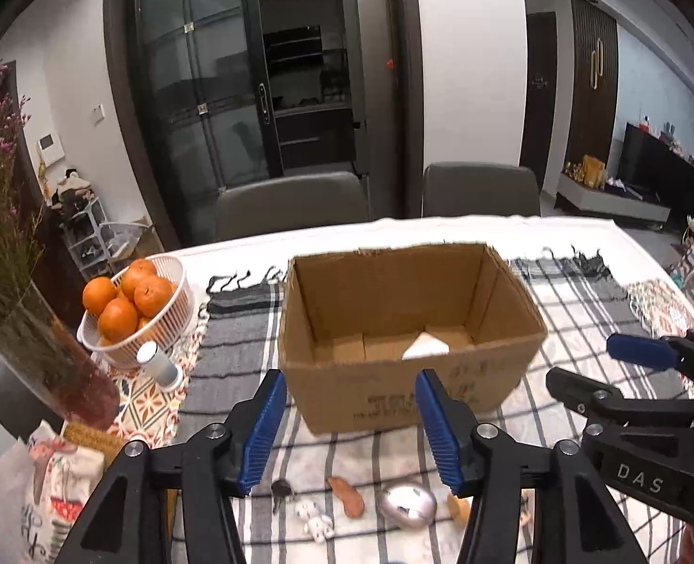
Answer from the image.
Find the distance between the point at (223, 485) and the camera. In mm, please. Answer in a sentence. -> Measured from the camera, the point at (223, 485) is 63 mm away.
Find the distance between the point at (431, 271) and the camera. In mm, please. Answer in a sentence. -> Measured from the camera, the point at (431, 271) is 338 mm away.
Find the distance between the point at (249, 148) and the camera. In mm, please. Answer in a sentence. -> Measured from the camera, the point at (249, 148) is 1380 mm away.
Find the distance between the point at (349, 458) and the camera. In mm, please. Answer in a sentence. -> Measured from the camera, the point at (349, 458) is 281 mm away.
Find the distance between the point at (203, 210) and the camera. In mm, please. Answer in a sentence. -> Measured from the camera, the point at (203, 210) is 1587 mm away.
Find the distance between the point at (502, 217) and the camera. In mm, please. Answer in a sentence. -> Measured from the camera, the point at (502, 217) is 667 mm away.
How far does the camera sit from the point at (351, 396)? In mm, please. Answer in a sentence. -> The distance between the camera and the point at (351, 396) comes out to 239 mm.
Estimate how far the point at (223, 485) lies from the point at (351, 396) in the physical scene. In mm, please. Answer in a sentence. -> The distance of the point at (351, 396) from the point at (223, 485) is about 185 mm.
